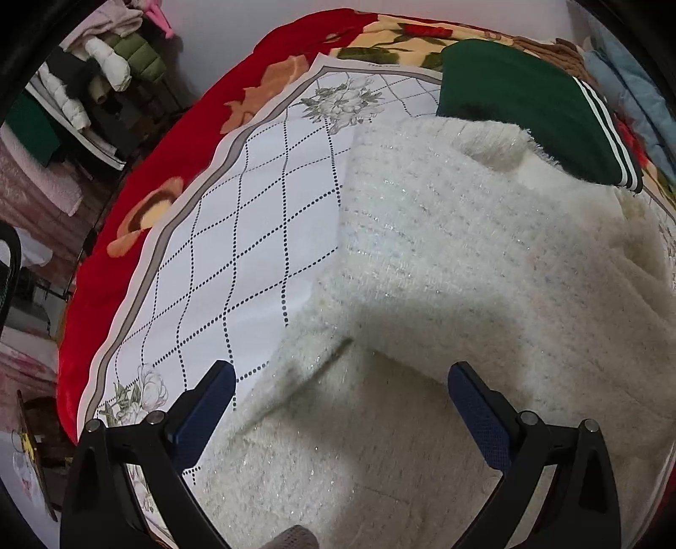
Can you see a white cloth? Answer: Yes.
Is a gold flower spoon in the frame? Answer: No.
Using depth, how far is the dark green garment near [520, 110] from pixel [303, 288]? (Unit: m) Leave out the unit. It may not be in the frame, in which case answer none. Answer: 0.304
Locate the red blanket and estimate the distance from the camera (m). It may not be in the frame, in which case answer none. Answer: [139, 178], 0.326 m
